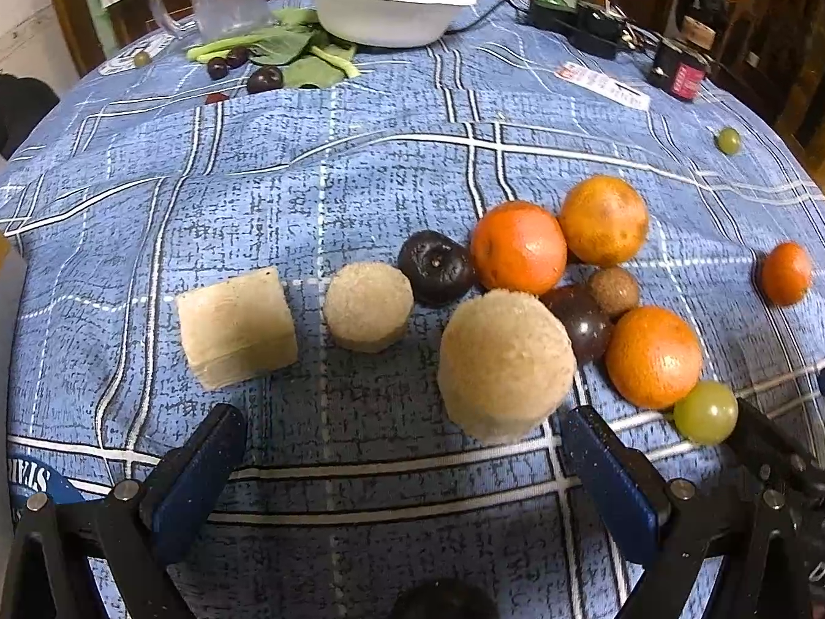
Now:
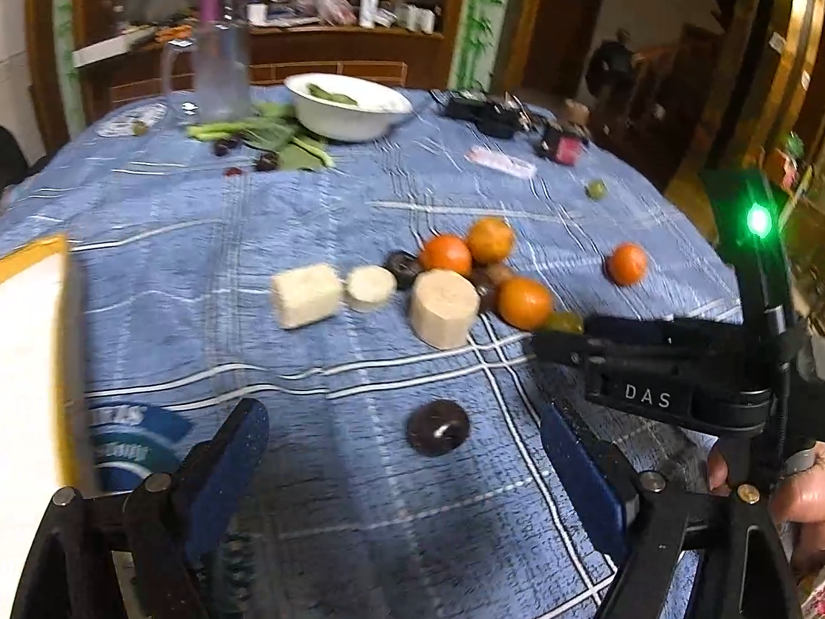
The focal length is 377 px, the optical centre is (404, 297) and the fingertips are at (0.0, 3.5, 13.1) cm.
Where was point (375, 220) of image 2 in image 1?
[404, 165]
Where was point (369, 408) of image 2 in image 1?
[329, 556]
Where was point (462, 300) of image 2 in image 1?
[539, 371]
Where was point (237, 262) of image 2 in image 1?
[167, 250]
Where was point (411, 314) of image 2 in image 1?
[441, 371]
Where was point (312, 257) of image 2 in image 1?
[286, 233]
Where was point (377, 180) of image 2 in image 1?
[419, 98]
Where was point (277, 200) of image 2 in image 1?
[260, 135]
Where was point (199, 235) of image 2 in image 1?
[139, 201]
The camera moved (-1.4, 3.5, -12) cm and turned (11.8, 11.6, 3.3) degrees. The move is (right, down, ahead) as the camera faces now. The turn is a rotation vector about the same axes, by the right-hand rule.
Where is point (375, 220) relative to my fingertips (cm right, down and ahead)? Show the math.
Same point in image 1: (404, 165)
Lens distortion: small
With the camera's turn undone = (404, 165) rotated by (-11.8, -11.6, -3.3) degrees = (323, 248)
Shift in x = 323 − 375 = -52 px
Pixels from centre = 323 − 404 = -81 px
Depth = (focal length × move right − pixels from centre × move ahead) / shift = (377 × (-1.4) − (-81) × (-12)) / (-52) = (-527.8 − 972) / (-52) = -1499.8 / (-52) = 28.8 cm
Right of the camera = (x − centre x) × depth / focal length = (375 − 404) × 28.8 / 377 = -2.2 cm
Down from the camera = (y − centre y) × depth / focal length = (220 − 297) × 28.8 / 377 = -5.9 cm
Offset = (right, down, depth) − fingertips = (-2.2, -5.9, 28.8) − (0.0, 3.5, 13.1) = (-2.2, -9.4, 15.7) cm
Between the fingers? no
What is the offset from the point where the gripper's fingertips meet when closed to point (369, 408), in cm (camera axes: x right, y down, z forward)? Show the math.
Same point in image 1: (329, 556)
Lens distortion: too large to triangulate
Depth ≈ 18.5 cm
Right of the camera ≈ -1.8 cm
Down from the camera ≈ 5.6 cm
Offset = (right, down, depth) − fingertips = (-1.8, 5.6, 18.5) − (0.0, 3.5, 13.1) = (-1.8, 2.1, 5.4) cm
Between the fingers? no
